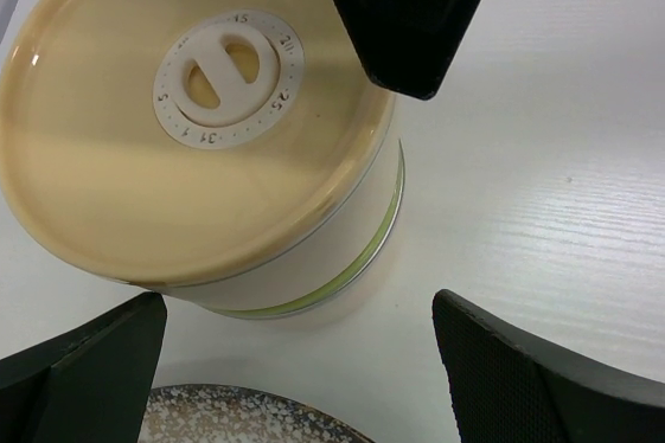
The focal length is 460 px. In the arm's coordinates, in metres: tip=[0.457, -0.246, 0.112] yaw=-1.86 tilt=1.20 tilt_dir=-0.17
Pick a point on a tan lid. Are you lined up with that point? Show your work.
Tan lid: at (134, 205)
Going straight down, the gripper lands at: (294, 304)
Error right in the image ≈ -0.027 m
Error up in the image ≈ 0.018 m
Image right, in the arm's axes = (cos(yaw), sin(yaw)) = (cos(-1.86), sin(-1.86)) = (-0.285, -0.958)
Image up, in the arm's axes = (-sin(yaw), cos(yaw)) = (0.958, -0.285)
Move = error right × image right + error up × image up = -0.027 × (-0.285, -0.958) + 0.018 × (0.958, -0.285) = (0.025, 0.021) m
Target = tip + move = (0.457, -0.246) + (0.025, 0.021) = (0.482, -0.225) m
Length of the move = √(0.025² + 0.021²) = 0.033 m
Lined up (within 0.02 m)? 0.033 ≥ 0.02, so no
